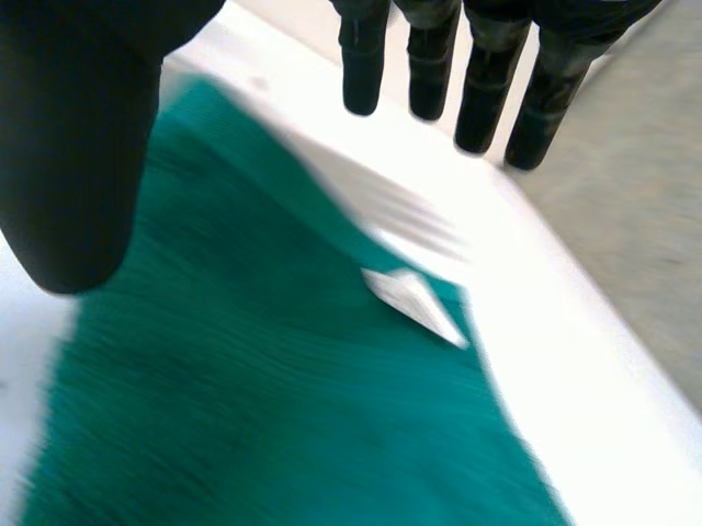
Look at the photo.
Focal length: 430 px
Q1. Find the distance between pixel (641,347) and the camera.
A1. 579 millimetres

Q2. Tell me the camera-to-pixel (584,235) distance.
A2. 704 millimetres

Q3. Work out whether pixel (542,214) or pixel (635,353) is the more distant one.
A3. Pixel (542,214)

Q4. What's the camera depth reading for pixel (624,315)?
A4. 620 millimetres

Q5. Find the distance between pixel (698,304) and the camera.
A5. 555 millimetres

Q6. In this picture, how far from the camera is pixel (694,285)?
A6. 564 millimetres

